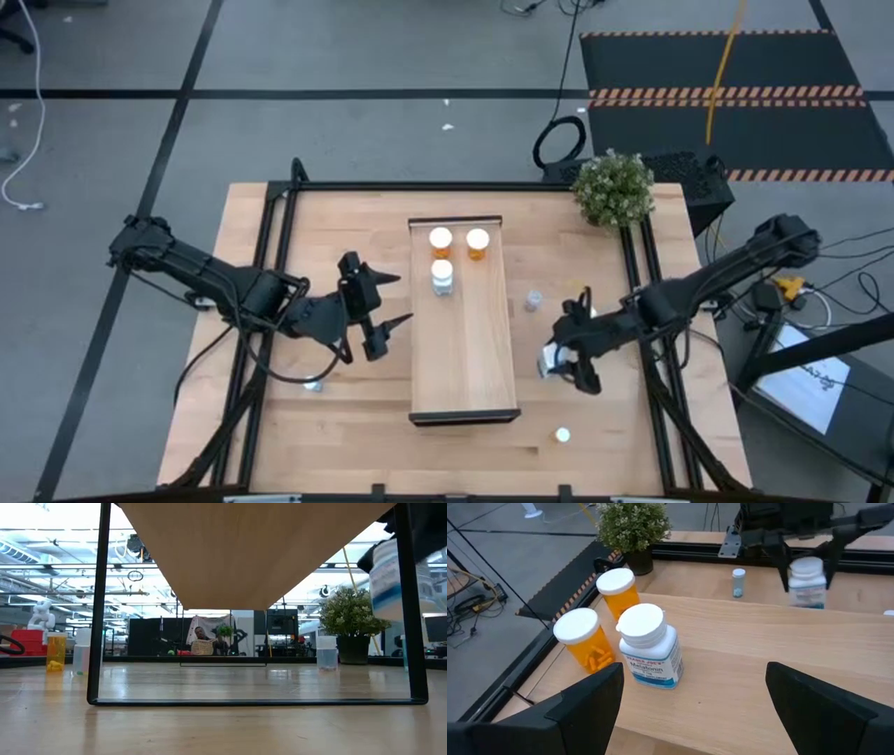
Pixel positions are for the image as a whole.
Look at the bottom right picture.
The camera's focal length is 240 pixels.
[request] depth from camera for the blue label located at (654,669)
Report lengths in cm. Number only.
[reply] 21.7
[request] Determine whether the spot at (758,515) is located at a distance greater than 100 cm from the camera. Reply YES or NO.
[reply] NO
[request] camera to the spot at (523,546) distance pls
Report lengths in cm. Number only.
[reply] 319.2
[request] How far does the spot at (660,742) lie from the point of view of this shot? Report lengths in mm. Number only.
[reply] 216
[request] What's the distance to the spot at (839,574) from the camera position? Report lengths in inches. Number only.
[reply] 21.4
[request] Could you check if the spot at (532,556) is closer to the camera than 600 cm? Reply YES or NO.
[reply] YES
